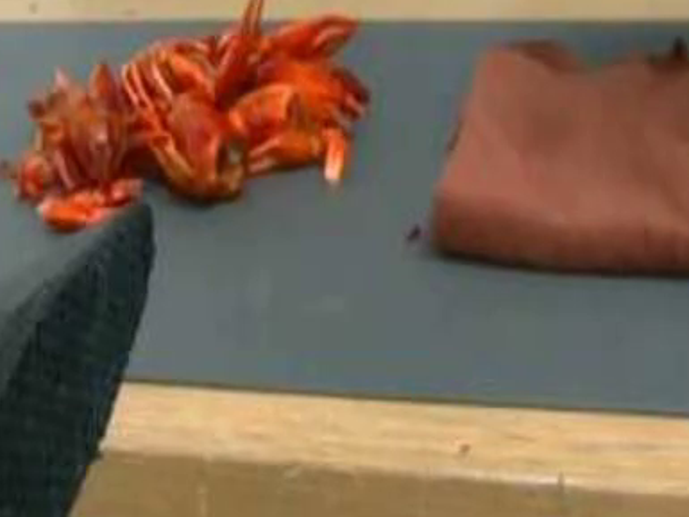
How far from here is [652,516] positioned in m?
0.232

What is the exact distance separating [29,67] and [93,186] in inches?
9.32

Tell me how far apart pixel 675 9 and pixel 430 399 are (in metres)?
0.469

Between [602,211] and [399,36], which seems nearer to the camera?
[602,211]

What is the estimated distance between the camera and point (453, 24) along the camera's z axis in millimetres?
654

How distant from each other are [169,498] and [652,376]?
0.151m

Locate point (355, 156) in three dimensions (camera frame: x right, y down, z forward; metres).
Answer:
(0.006, -0.039, 0.440)

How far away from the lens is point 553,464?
24.2 centimetres

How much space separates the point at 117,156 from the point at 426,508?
0.737ft

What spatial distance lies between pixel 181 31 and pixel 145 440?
1.464 ft

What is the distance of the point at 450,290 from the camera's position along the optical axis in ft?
1.058

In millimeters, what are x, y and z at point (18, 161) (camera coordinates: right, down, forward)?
(-164, -38, 460)

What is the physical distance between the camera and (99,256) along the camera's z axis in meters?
0.110

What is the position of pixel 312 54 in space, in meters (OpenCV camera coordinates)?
(-0.017, -0.087, 0.494)

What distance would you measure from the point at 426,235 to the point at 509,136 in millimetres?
63

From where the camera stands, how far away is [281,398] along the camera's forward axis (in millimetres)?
281

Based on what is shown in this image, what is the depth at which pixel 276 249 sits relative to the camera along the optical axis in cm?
36.1

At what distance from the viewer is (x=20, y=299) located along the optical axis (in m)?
0.099

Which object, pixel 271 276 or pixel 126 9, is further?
pixel 126 9

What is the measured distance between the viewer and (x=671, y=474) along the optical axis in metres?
0.234
